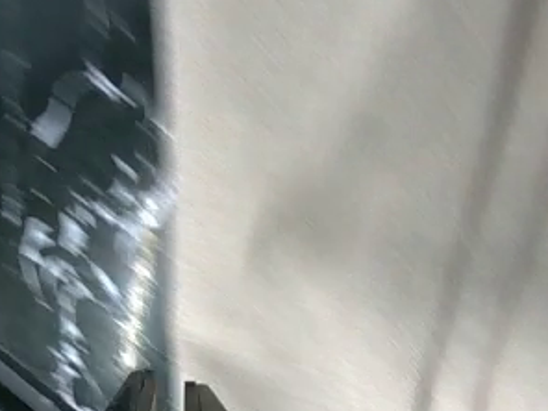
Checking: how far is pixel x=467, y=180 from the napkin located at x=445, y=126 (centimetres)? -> Close to 1.2 cm.
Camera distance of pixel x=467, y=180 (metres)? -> It's roughly 0.162 m from the lens.
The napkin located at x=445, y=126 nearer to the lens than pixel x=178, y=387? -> yes
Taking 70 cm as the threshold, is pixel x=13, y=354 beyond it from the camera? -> no
